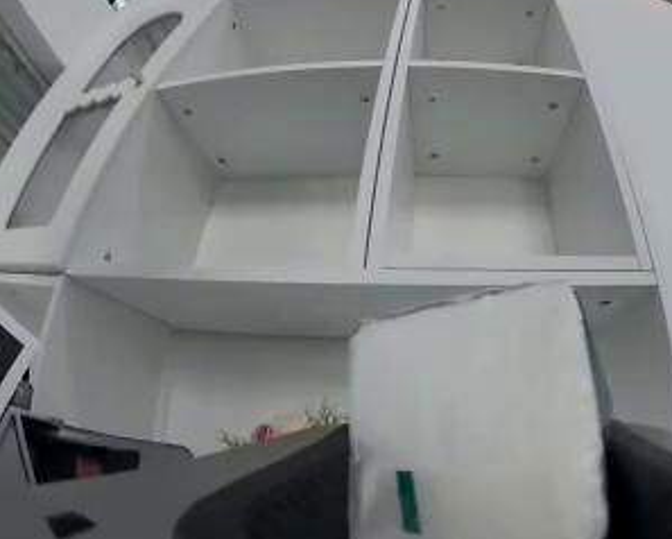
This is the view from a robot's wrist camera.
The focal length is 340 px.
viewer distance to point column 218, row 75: 51.5 centimeters
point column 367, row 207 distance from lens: 34.3 centimeters
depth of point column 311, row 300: 37.4 centimeters
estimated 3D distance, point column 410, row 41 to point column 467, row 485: 54.5 centimeters
